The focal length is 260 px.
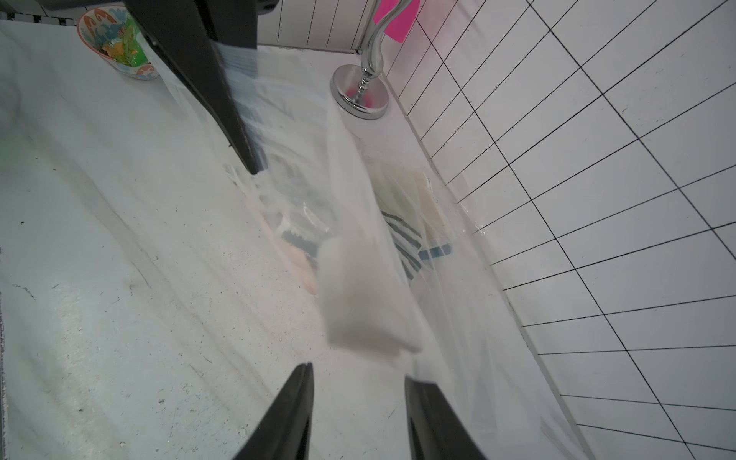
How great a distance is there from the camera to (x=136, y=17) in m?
0.087

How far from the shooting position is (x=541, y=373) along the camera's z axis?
1.696 feet

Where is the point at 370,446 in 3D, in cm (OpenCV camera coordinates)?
(1.8, 27.6, 35.2)

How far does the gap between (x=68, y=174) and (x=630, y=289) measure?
81.5cm

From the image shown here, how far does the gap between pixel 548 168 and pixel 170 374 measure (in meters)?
0.633

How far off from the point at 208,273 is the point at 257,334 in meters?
0.103

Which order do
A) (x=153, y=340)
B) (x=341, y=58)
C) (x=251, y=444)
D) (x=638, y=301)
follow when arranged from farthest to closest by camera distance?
(x=341, y=58) → (x=638, y=301) → (x=153, y=340) → (x=251, y=444)

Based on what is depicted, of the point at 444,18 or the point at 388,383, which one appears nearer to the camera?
the point at 388,383

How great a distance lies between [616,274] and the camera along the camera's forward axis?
1.330ft

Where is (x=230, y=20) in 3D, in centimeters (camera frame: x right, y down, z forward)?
(-5.2, -8.0, 10.6)

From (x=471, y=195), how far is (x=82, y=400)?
67.5 centimetres

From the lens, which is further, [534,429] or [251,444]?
[534,429]

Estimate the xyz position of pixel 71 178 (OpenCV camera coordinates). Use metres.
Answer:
(-0.375, -0.062, 0.337)

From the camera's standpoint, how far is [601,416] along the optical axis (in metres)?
0.450

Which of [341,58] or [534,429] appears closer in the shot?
[534,429]

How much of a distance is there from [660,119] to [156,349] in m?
0.698

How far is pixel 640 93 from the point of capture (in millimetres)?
354

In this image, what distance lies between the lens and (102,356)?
0.283m

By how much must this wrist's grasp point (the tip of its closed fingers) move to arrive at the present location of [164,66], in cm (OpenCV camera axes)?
(-8.7, -11.9, 2.0)

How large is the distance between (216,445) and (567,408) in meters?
0.601

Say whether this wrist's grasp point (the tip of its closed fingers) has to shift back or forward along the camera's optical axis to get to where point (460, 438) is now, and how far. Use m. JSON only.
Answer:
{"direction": "back", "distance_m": 0.034}

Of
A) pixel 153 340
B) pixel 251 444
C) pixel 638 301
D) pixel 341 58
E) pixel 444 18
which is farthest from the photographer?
pixel 341 58

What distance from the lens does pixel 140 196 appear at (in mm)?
361

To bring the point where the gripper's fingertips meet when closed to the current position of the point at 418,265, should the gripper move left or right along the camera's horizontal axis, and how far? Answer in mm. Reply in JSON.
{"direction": "right", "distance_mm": 119}

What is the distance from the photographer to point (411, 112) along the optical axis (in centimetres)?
69.2

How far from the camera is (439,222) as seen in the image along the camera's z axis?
1.913ft

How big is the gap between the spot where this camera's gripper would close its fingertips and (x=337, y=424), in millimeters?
318
